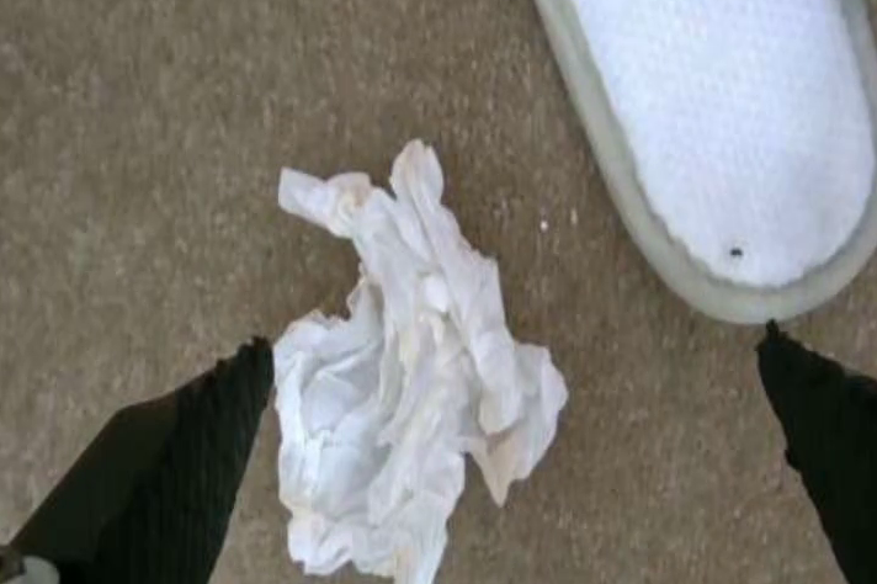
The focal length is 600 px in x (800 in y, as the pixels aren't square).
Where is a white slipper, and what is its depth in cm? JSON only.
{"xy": [731, 101], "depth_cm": 17.6}
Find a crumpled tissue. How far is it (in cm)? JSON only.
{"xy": [409, 378], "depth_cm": 17.6}
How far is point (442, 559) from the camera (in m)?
0.202
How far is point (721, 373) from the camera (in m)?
0.200
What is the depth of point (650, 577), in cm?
20.3
